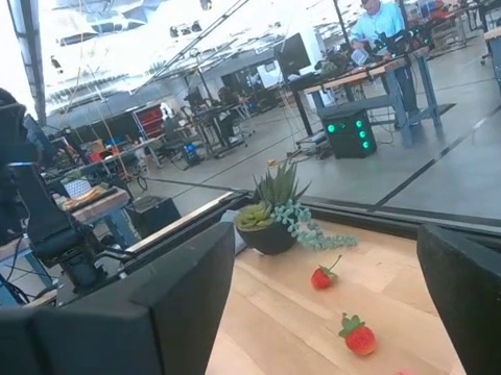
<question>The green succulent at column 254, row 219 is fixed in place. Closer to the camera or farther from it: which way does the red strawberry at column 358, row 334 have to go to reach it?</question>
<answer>farther</answer>
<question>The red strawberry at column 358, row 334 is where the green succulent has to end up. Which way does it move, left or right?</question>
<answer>right</answer>
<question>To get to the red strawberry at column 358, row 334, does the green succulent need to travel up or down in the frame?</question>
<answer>down</answer>
